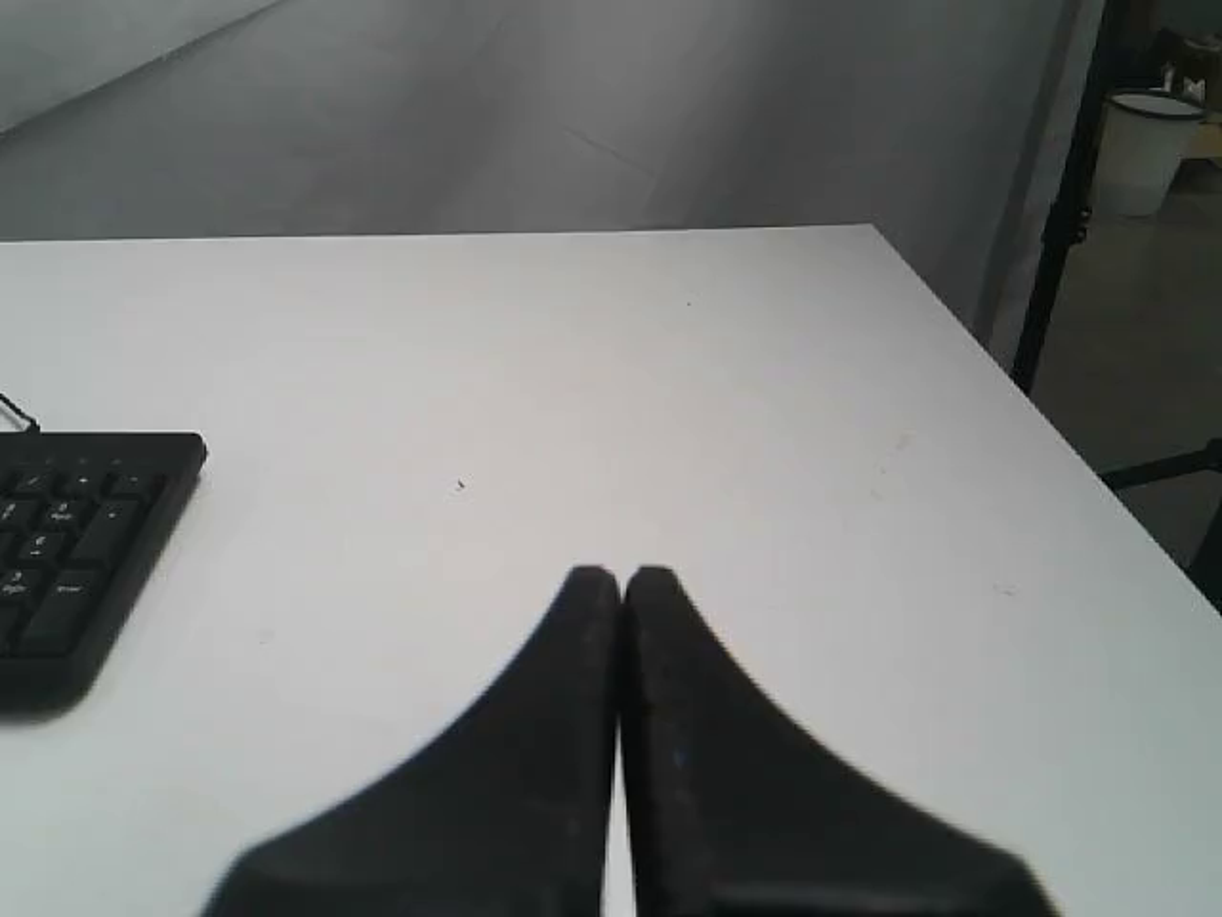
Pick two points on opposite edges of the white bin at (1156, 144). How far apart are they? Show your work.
Physical size ≈ 41.3 cm
Edge pixels: (1136, 217), (1158, 93)
Size in pixels = √((1158 − 1136)² + (217 − 93)²) = 126 px
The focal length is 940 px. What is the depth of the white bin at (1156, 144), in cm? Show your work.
Distance from the camera = focal length × physical size / size in pixels = 940 × 41.3 / 126 = 308.1 cm
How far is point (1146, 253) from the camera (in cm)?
273.2
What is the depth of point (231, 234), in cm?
89.1
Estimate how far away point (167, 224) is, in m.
0.877
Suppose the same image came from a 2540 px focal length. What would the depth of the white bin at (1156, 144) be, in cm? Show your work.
Distance from the camera = focal length × physical size / size in pixels = 2540 × 41.3 / 126 = 832.6 cm
